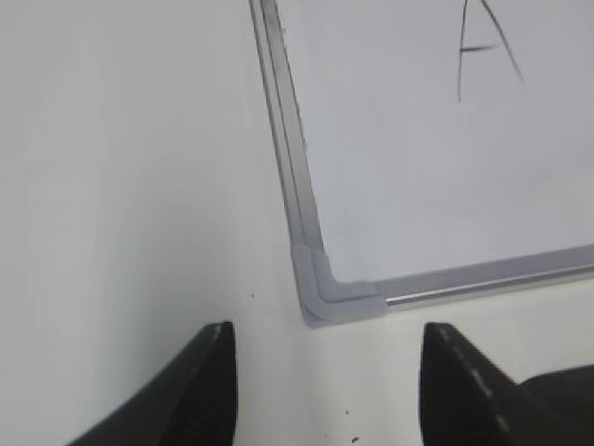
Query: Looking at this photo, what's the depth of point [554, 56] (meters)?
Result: Roughly 0.373 m.
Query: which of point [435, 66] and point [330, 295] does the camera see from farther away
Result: Probably point [435, 66].
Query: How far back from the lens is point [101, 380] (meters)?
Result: Around 0.310 m.
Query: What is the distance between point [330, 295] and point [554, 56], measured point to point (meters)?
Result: 0.227 m
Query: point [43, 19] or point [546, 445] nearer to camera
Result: The nearer one is point [546, 445].
